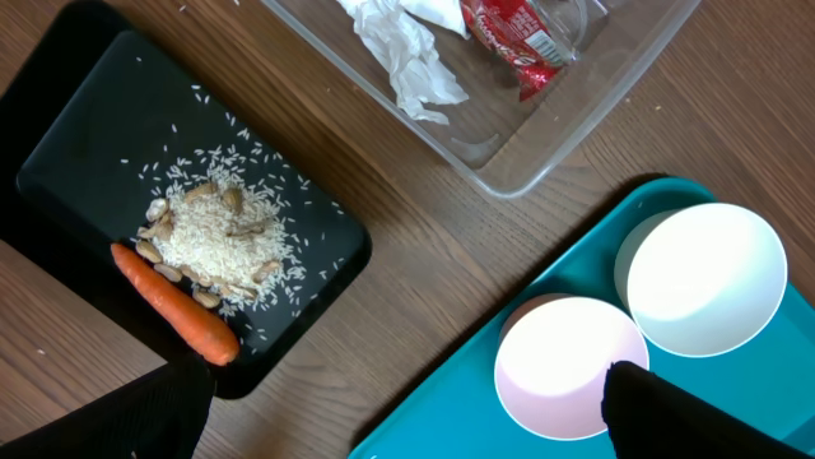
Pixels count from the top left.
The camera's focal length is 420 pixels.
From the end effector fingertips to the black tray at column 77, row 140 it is 0.362 m.
